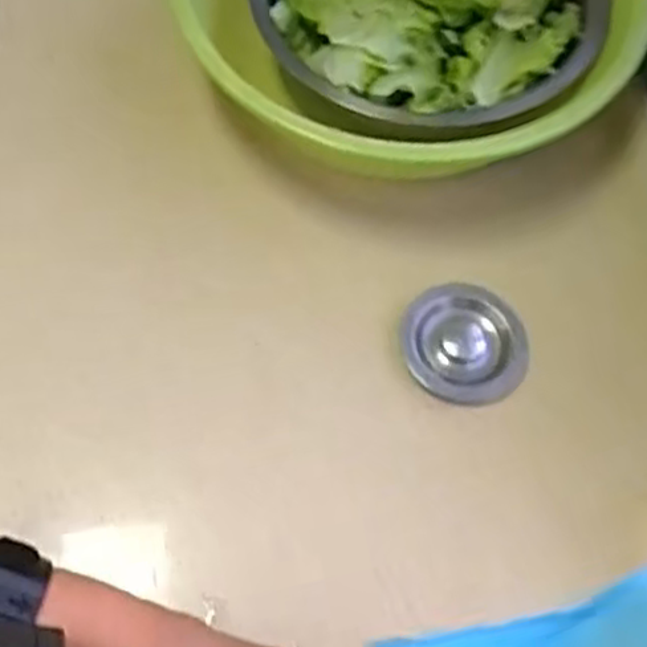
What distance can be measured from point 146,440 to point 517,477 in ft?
0.805

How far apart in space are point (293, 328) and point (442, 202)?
152 millimetres

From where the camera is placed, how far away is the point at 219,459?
1.958ft

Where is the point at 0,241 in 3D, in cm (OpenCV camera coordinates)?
(-23.4, -5.9, 65.8)

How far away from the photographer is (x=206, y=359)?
24.72 inches

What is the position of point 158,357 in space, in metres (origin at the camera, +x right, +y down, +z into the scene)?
(-0.113, 0.023, 0.627)

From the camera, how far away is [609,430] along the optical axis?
0.637 metres

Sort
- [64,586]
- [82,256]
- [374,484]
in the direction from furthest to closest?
[82,256] > [374,484] > [64,586]

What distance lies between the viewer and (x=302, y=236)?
0.674m

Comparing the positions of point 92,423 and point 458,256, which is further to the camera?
point 458,256

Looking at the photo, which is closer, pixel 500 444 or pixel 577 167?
pixel 500 444

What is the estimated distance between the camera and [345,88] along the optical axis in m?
0.635

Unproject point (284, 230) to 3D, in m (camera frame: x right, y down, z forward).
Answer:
(-0.029, -0.069, 0.677)

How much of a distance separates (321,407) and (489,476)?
11.9 centimetres

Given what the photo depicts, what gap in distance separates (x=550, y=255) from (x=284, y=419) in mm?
237

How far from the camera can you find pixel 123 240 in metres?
0.671

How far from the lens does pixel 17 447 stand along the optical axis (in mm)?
599

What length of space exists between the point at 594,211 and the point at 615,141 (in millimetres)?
59

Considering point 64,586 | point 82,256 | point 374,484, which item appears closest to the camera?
point 64,586

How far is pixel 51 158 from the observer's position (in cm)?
69.1

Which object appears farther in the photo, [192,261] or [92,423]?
[192,261]

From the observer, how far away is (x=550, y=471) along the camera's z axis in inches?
24.16

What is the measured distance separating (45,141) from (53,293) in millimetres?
131
